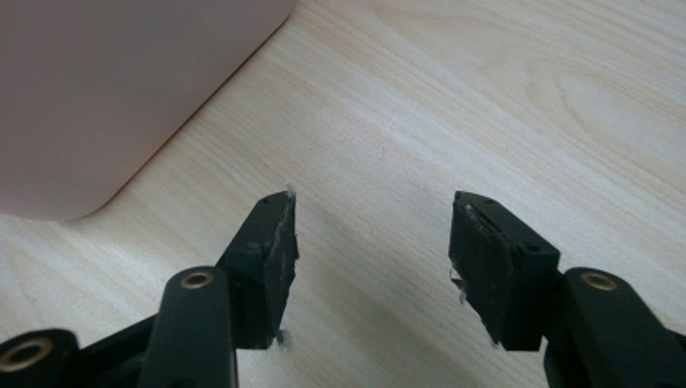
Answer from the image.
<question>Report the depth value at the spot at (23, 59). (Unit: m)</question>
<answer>0.085</answer>
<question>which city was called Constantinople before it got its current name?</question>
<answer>Istanbul</answer>
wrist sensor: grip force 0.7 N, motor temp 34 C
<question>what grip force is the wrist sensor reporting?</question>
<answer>0.7 N</answer>
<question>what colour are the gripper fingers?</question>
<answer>Black</answer>
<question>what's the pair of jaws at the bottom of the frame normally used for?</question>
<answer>They're used to grip and pick up objects.</answer>
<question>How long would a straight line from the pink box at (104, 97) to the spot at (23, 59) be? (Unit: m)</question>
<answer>0.023</answer>
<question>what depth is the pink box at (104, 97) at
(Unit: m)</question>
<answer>0.108</answer>
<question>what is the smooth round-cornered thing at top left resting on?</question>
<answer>It's resting on a surface with a wood-grain finish.</answer>
